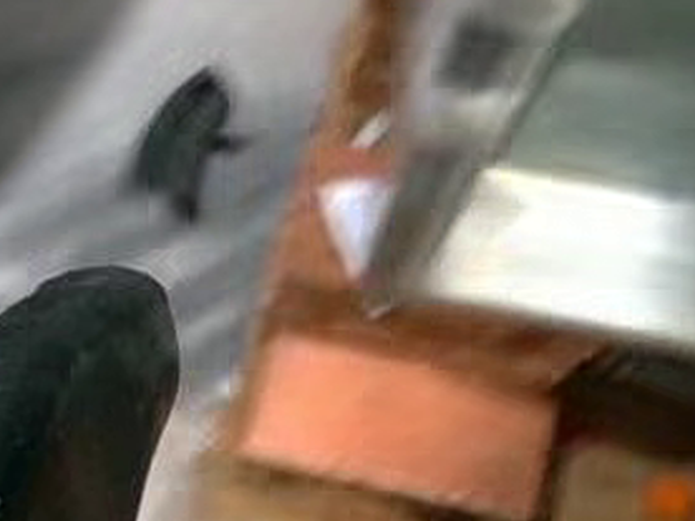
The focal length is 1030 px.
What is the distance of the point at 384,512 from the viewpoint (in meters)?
0.70

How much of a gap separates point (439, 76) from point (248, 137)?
50.8 centimetres

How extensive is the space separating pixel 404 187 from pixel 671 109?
0.517 ft

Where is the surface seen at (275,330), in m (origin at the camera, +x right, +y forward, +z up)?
(-0.049, 0.700, -0.048)

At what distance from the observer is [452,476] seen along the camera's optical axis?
2.235ft

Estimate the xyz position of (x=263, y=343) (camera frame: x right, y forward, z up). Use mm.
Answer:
(-58, 710, -58)

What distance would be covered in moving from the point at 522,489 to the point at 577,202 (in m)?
0.22

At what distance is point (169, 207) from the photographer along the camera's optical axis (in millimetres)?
808

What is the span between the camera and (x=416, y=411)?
0.69 m

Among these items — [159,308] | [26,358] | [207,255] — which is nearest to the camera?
[26,358]

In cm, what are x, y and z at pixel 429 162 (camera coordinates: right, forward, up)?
(3.2, 39.2, 3.8)

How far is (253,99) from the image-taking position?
84.1 centimetres

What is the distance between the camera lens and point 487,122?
355 mm

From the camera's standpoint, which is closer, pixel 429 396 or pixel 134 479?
pixel 134 479

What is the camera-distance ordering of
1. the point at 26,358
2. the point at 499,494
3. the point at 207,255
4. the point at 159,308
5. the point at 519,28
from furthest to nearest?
the point at 207,255
the point at 499,494
the point at 519,28
the point at 159,308
the point at 26,358

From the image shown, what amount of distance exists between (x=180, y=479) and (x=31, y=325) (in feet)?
2.21

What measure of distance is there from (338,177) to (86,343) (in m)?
0.53

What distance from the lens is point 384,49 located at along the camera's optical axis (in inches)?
28.65

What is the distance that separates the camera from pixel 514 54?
12.41 inches

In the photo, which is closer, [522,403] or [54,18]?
[522,403]

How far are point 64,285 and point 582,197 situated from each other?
19.74 inches

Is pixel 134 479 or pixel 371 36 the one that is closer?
pixel 134 479

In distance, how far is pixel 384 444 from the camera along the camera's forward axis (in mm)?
684
